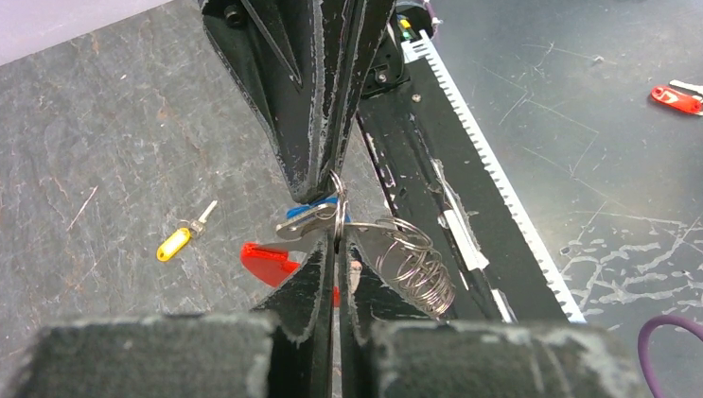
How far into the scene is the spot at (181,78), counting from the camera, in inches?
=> 24.3 in
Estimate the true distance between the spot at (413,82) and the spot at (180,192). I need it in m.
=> 0.335 m
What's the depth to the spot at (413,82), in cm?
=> 53.0 cm
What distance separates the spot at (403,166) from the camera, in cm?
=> 48.3 cm
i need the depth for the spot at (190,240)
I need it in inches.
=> 19.3 in
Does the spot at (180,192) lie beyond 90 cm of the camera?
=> No
